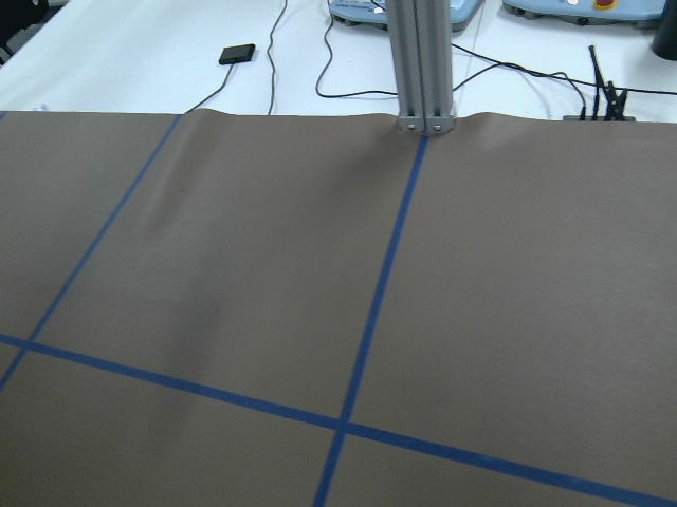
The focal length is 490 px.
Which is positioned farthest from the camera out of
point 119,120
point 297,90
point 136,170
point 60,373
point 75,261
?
point 297,90

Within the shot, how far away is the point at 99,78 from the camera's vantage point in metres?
1.175

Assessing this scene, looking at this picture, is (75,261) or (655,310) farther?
(75,261)

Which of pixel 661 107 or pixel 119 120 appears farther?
pixel 119 120

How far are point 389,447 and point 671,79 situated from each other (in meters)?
0.688

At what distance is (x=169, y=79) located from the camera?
1.087m

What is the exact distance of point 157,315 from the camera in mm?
571

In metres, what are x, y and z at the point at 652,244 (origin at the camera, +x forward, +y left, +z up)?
(0.470, -0.303, 0.007)

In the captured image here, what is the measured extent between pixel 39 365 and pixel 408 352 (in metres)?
0.431

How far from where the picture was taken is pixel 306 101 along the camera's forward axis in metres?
0.917

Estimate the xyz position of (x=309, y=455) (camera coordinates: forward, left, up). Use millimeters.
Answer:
(434, 26, -182)

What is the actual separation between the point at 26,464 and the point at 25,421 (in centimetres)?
4.9

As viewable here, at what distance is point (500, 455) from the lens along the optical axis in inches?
15.62

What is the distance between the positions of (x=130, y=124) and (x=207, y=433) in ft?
1.910

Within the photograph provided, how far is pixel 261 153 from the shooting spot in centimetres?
69.9

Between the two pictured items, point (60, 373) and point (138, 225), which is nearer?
point (60, 373)

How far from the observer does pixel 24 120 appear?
934 millimetres

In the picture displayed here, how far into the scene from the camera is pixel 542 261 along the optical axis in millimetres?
489

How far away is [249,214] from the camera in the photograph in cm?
63.1

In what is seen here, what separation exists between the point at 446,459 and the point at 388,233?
0.815 ft

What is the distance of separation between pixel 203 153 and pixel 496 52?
1.773 ft

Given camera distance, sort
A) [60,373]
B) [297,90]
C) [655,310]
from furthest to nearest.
[297,90] → [60,373] → [655,310]

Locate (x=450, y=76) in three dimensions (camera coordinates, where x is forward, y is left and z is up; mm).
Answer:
(559, -128, 201)
